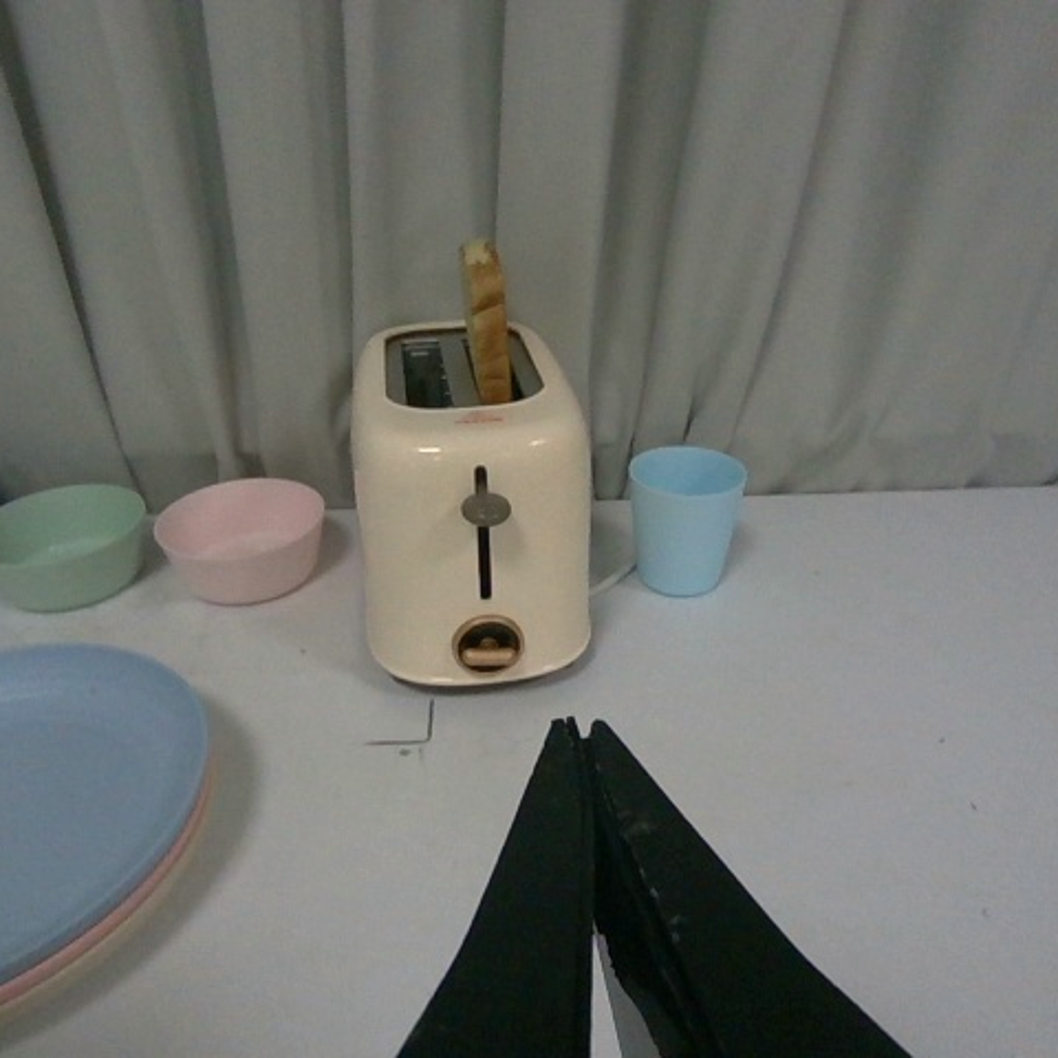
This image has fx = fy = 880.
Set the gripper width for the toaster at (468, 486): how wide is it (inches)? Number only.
4.9

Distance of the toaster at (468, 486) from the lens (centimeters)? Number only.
44.6

